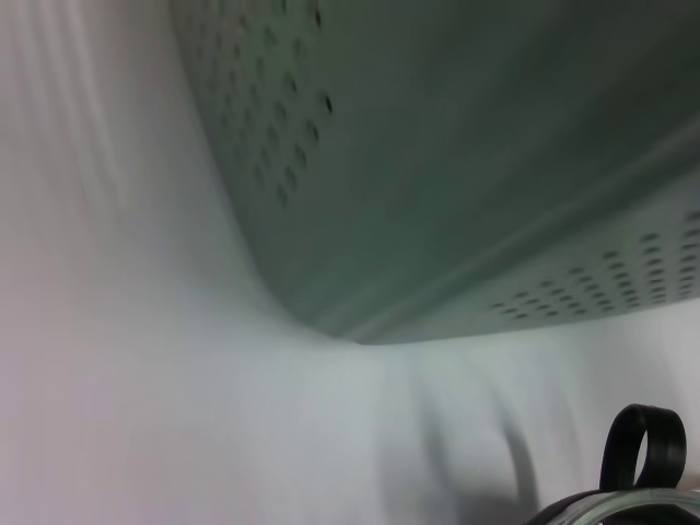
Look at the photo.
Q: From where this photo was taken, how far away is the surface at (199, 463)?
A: 189 millimetres
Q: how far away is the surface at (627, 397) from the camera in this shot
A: 243 millimetres
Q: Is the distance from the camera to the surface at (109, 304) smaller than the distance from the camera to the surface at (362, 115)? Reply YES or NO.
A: NO
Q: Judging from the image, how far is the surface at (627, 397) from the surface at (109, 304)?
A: 180 millimetres
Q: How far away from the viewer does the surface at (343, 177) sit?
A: 127 millimetres
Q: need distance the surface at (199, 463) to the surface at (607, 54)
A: 156 millimetres
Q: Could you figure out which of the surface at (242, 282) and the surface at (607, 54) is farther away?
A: the surface at (242, 282)
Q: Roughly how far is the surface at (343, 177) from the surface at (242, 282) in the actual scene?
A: 91 millimetres
